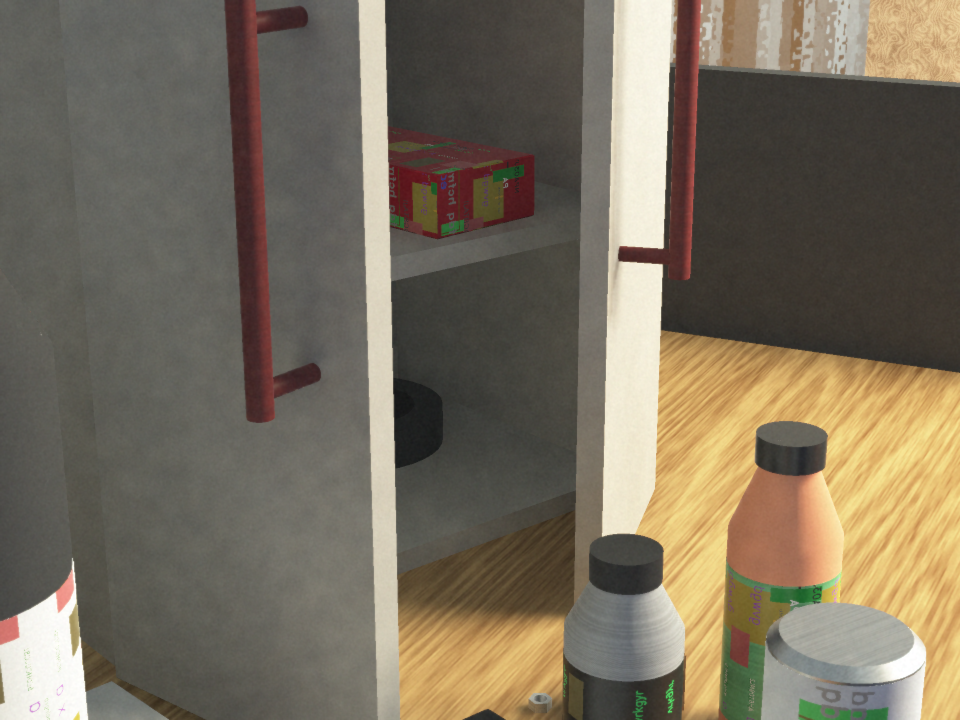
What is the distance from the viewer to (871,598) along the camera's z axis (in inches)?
34.12

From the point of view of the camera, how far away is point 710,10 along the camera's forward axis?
424.2cm

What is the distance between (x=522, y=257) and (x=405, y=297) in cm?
13.3

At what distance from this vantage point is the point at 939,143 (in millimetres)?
1166

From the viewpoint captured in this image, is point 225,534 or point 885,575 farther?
point 885,575

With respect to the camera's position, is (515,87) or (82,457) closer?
(82,457)

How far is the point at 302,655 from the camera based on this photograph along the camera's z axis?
694mm

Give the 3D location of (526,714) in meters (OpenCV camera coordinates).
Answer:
(0.022, 0.164, 0.758)

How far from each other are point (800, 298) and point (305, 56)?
0.72m

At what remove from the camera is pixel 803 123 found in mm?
1206

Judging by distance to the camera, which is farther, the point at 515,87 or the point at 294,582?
the point at 515,87

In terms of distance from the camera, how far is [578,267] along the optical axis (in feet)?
3.25

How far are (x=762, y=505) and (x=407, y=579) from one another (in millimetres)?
262

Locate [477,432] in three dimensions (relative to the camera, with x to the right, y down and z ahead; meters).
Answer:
(-0.002, 0.047, 1.062)

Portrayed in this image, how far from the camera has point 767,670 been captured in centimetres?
55.4

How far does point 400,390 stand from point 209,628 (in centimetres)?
35.9

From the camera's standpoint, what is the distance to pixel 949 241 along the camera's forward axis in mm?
1183
